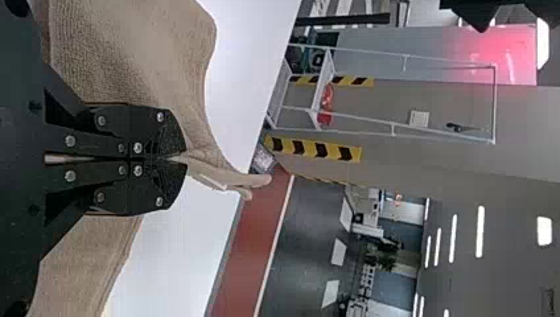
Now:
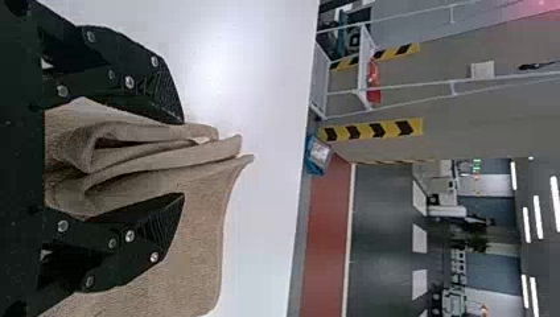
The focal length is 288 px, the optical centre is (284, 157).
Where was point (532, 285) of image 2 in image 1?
[422, 304]
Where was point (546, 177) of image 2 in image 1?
[450, 214]
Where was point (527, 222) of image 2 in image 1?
[429, 250]
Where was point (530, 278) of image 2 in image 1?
[421, 297]
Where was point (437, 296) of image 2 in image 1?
[343, 306]
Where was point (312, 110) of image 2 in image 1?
[266, 120]
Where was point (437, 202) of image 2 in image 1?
[361, 221]
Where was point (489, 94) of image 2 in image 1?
[420, 141]
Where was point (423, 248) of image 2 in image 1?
[340, 261]
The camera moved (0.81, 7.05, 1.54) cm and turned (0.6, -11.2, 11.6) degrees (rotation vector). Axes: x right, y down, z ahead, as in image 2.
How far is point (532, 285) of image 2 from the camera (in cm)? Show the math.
Same point in image 1: (422, 304)
Lens distortion: small
Without the rotation = (422, 304) rotated by (-0.6, 11.2, -11.6) degrees = (533, 287)
Disparity in y = 287 - 285 = 2 px, too small to triangulate
Estimated depth ≈ 867.1 cm
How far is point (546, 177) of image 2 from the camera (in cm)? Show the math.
Same point in image 1: (450, 214)
Lens distortion: small
Without the rotation = (450, 214) rotated by (-0.6, 11.2, -11.6) degrees = (546, 180)
Disparity in y = 180 - 177 = 3 px, too small to triangulate
Estimated depth ≈ 689.1 cm
